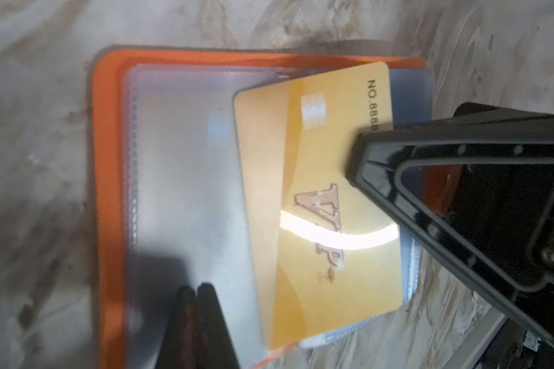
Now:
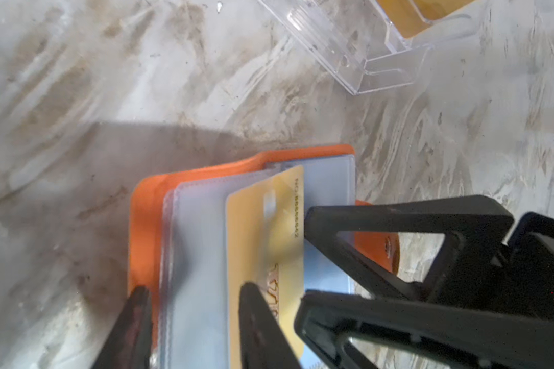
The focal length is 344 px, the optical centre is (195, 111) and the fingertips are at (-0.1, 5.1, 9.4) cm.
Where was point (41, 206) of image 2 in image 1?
[10, 99]
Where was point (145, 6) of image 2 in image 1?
out of view
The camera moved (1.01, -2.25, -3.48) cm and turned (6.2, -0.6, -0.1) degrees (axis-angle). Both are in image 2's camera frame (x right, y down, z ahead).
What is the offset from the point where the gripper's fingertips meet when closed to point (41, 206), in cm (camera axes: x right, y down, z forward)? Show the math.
Same point in image 1: (10, 99)
Lens distortion: small, but non-square pixels can throw off triangulation
Estimated depth ≈ 10.7 cm
Right of the camera ≈ -4.8 cm
Down from the camera ≈ 2.8 cm
From the fingertips = (right, down, depth) - fingertips = (-4.8, 2.8, 10.7) - (-0.1, 5.1, 9.4) = (-4.7, -2.3, 1.3) cm
Would the fingertips close on that exact spot? no
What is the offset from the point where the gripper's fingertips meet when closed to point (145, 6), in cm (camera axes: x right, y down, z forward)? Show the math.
Same point in image 1: out of view, so can't triangulate
Estimated depth ≈ 12.6 cm
Right of the camera ≈ -1.8 cm
Down from the camera ≈ -3.6 cm
From the fingertips = (right, down, depth) - fingertips = (-1.8, -3.6, 12.6) - (-0.1, 5.1, 9.4) = (-1.7, -8.7, 3.2) cm
Would the fingertips close on that exact spot? no
